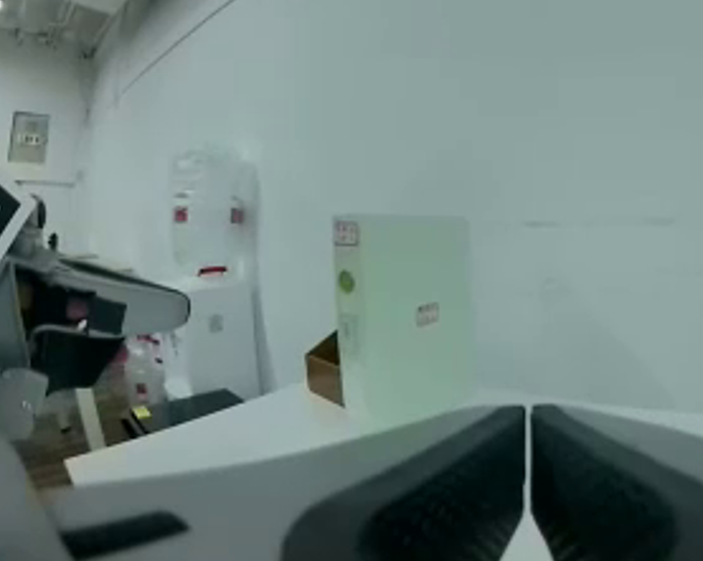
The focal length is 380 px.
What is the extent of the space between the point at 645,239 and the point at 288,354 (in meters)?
1.270

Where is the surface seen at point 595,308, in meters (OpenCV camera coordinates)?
(0.489, 0.074, 0.685)

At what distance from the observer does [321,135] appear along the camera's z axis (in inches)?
49.49

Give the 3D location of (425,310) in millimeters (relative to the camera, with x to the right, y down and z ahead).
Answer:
(105, 46, 567)

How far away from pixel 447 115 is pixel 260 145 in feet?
2.891

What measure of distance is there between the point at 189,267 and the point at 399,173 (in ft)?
3.059

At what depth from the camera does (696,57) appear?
0.447 m

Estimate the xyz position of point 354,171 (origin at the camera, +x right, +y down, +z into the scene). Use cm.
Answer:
(-0.3, -32.2, 115.5)

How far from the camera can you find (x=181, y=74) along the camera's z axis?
2172 mm

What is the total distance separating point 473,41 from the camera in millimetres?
817

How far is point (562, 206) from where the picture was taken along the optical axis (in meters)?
0.709

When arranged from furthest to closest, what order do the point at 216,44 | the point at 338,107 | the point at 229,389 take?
the point at 216,44, the point at 229,389, the point at 338,107

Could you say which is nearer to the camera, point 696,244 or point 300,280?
point 696,244

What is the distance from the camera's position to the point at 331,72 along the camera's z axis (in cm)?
121.0

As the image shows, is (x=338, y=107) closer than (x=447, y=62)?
No

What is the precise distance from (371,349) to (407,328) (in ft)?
0.216

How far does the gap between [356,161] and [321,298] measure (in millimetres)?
459

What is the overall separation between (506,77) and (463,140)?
7.46 inches

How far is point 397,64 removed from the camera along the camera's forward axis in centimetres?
100.4

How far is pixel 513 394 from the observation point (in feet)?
2.178

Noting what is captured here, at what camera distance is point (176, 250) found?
5.106 ft

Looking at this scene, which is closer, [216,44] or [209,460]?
[209,460]

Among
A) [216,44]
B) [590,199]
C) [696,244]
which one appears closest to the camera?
[696,244]
